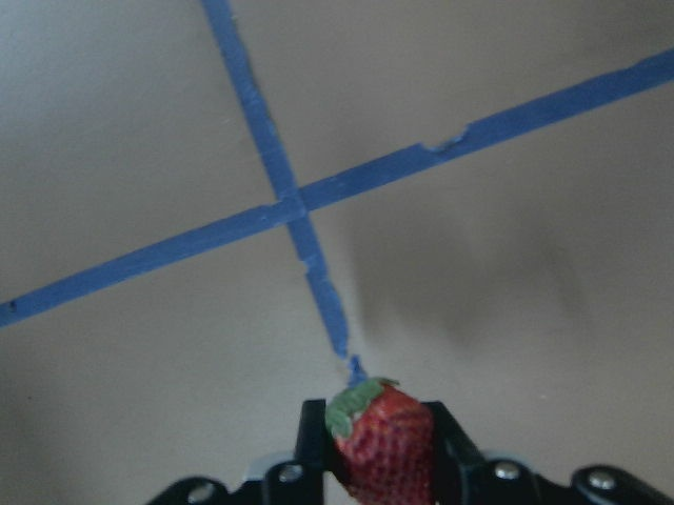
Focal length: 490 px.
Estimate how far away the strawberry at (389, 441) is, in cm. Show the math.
Physical size ≈ 2.6 cm
Edges: (335, 443), (431, 440)
Size in the image = sqrt((431 - 335)^2 + (443 - 440)^2) = 96 px
Distance = focal length * physical size / size in the image = 490 * 2.6 / 96 = 13.3 cm
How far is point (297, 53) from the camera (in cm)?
17.9
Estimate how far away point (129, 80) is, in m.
0.19
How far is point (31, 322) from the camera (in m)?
0.22
